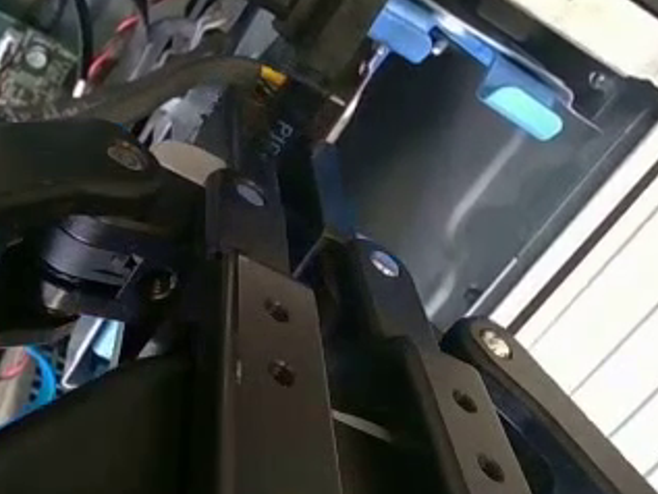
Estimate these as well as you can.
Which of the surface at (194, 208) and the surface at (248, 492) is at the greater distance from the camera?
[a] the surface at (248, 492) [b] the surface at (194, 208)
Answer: [b] the surface at (194, 208)
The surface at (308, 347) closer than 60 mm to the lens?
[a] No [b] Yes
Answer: [a] No
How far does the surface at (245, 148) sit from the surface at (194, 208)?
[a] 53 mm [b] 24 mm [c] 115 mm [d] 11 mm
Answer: [b] 24 mm
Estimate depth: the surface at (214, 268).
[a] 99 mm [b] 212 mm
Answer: [a] 99 mm
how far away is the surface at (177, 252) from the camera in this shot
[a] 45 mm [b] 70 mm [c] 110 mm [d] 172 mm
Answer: [c] 110 mm
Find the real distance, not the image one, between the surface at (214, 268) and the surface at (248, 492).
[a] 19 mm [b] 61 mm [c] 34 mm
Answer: [c] 34 mm
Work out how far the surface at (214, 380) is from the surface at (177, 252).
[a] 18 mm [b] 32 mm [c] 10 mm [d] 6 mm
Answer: [b] 32 mm
